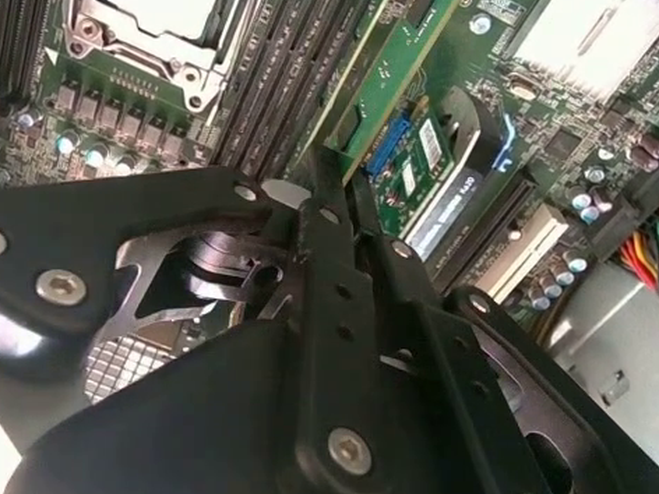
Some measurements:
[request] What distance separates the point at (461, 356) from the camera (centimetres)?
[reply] 9.5 centimetres.
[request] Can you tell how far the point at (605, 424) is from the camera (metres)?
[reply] 0.104 metres.
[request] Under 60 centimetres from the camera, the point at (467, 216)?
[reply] Yes.
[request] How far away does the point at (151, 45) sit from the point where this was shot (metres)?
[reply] 0.221 metres.
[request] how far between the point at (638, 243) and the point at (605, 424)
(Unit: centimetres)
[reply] 16.4 centimetres.
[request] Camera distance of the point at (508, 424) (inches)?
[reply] 3.4 inches.
